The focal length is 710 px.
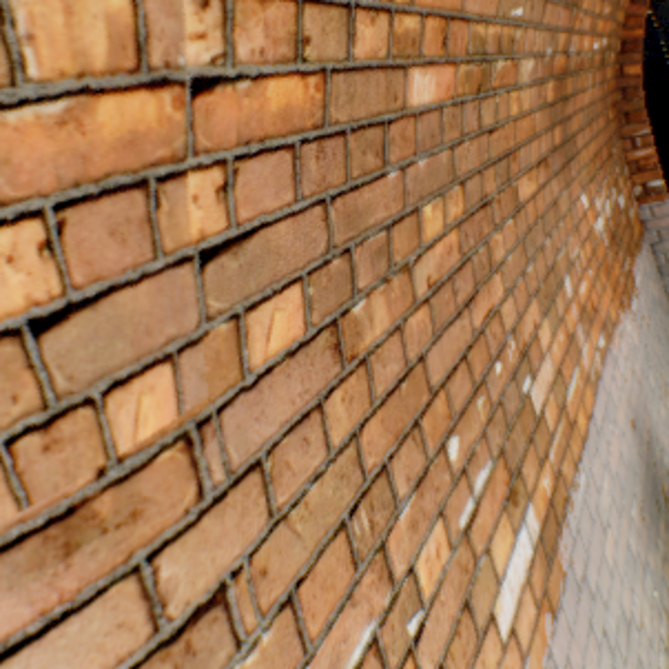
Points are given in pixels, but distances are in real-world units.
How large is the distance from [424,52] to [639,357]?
290 centimetres

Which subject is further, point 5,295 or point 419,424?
point 419,424

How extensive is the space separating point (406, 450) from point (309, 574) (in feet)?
1.15

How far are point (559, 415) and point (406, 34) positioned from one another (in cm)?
144

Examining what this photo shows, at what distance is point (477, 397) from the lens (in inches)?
65.2

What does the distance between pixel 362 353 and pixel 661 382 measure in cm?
350

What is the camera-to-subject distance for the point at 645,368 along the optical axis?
12.4 ft

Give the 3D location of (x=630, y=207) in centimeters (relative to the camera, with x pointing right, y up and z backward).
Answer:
(208, 90, -475)

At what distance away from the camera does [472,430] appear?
1.61m

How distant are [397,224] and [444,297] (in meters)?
0.29

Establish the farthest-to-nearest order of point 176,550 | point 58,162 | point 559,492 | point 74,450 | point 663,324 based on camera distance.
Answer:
point 663,324, point 559,492, point 176,550, point 74,450, point 58,162

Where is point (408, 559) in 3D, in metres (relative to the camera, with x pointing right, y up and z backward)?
(0.13, -0.36, -1.28)

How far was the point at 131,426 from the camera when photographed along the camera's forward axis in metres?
0.74

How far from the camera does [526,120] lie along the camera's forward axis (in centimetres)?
219

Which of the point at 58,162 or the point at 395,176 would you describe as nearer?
the point at 58,162

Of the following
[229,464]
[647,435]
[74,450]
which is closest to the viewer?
[74,450]

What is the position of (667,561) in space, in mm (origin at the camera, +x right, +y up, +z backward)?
(1418, -930, -3120)

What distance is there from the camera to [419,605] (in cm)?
130

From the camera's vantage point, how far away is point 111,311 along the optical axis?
69 cm

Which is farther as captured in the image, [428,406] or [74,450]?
[428,406]

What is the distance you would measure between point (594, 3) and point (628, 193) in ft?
6.36

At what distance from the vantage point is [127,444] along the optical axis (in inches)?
29.3

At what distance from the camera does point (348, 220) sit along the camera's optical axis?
43.3 inches
